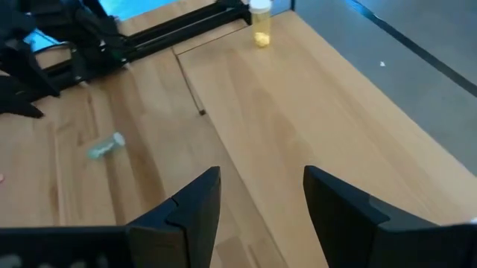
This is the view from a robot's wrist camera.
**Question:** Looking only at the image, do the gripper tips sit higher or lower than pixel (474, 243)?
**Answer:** higher

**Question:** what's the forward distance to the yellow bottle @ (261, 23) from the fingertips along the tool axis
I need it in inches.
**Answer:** 10in

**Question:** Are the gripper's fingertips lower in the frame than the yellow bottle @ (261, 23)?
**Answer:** yes

